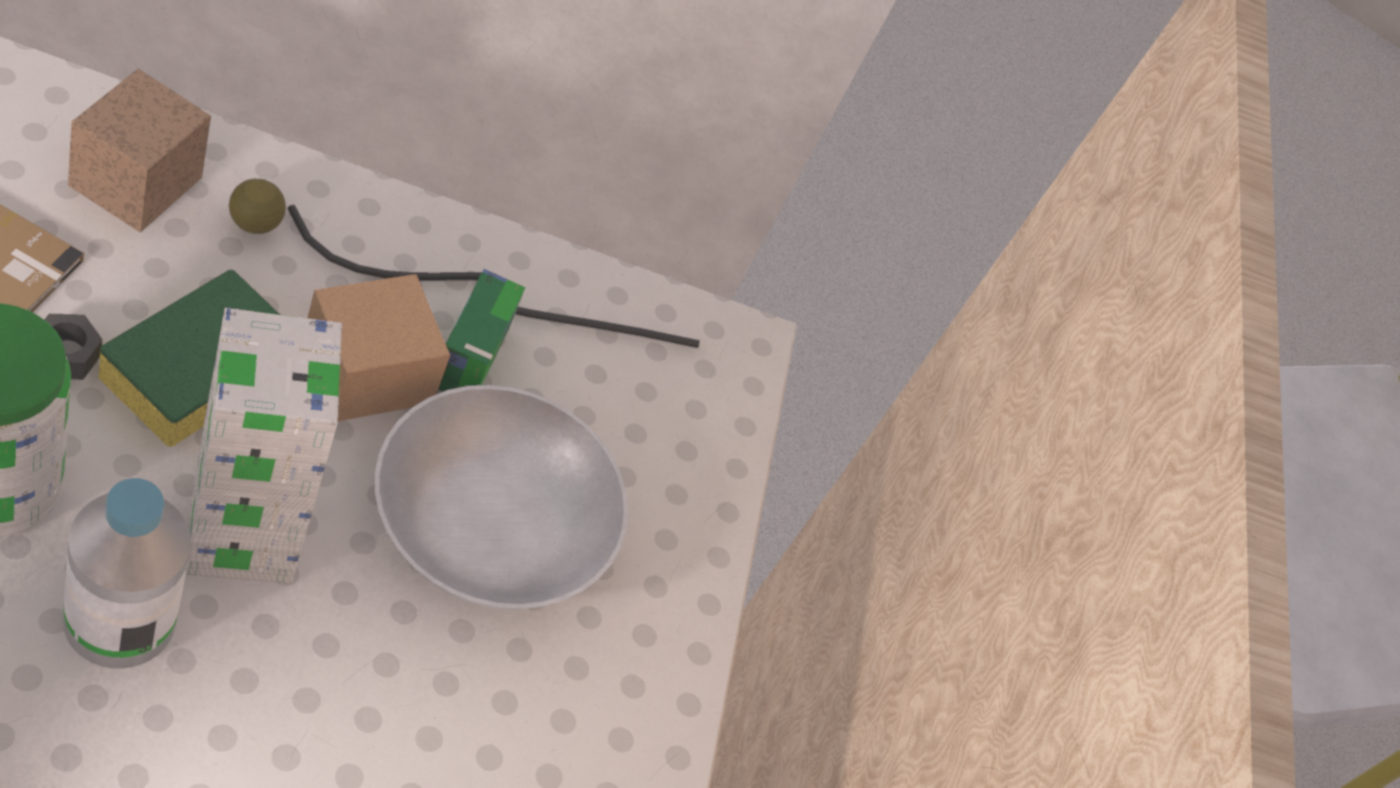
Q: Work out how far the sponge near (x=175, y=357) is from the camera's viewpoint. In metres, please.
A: 1.15
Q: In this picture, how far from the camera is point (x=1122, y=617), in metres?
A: 0.89
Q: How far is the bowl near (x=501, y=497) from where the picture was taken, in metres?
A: 1.21
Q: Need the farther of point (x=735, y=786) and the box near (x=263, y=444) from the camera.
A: point (x=735, y=786)
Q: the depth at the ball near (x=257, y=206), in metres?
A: 1.24
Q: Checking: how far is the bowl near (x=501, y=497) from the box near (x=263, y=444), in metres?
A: 0.25
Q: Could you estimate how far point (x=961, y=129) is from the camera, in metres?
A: 2.88
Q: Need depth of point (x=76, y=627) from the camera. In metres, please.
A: 1.04
